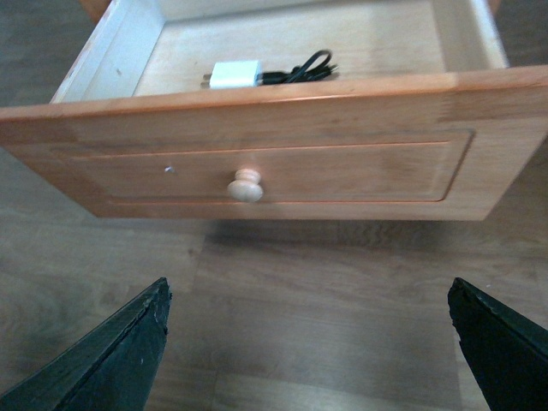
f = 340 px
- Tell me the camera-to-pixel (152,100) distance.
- Maybe 21.0 cm.
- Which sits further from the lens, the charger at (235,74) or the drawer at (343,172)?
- I think the charger.
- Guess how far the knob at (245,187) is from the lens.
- Around 24.2 cm.
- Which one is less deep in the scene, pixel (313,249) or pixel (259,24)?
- Pixel (259,24) sits closer.
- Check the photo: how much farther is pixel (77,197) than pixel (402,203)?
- Estimated 5.2 cm.
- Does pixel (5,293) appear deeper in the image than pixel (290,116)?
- yep
